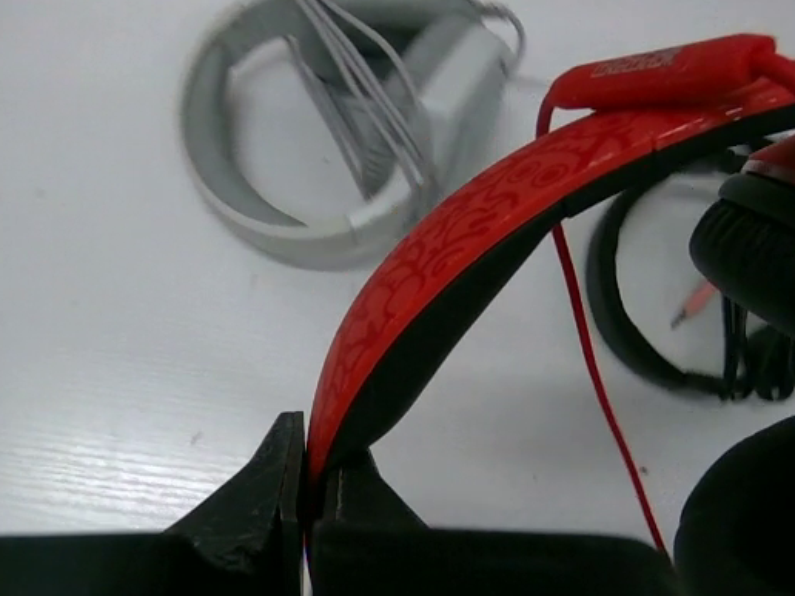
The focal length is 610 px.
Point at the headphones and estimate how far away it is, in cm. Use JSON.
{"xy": [435, 91], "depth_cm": 32.0}
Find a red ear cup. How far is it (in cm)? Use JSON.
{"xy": [757, 545], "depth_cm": 15.6}
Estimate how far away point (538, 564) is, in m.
0.033
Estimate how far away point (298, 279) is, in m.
0.389
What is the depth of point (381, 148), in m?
0.340
